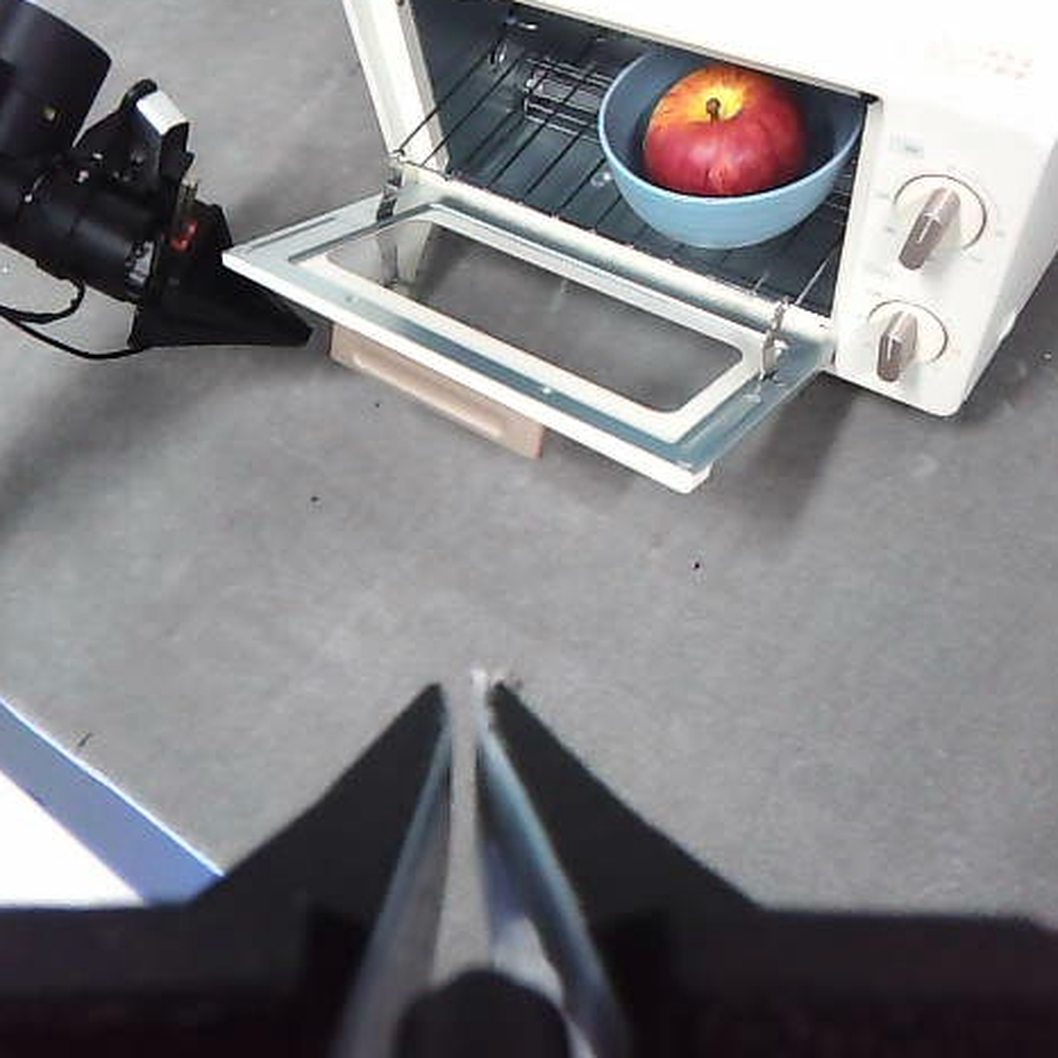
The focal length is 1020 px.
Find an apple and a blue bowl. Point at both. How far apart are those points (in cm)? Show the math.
Apple: pixel (727, 128), depth ≈ 46.5 cm
Blue bowl: pixel (695, 219), depth ≈ 47.5 cm
Difference across the image ≈ 4.0 cm
Depth difference = 47.5 - 46.5 = 1.0 cm
Total distance = √(difference across the image² + depth difference²) = √(4.0² + 1.0²) = 4.1 cm
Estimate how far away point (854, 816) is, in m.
0.452
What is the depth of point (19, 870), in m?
0.504
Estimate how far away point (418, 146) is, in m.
0.611
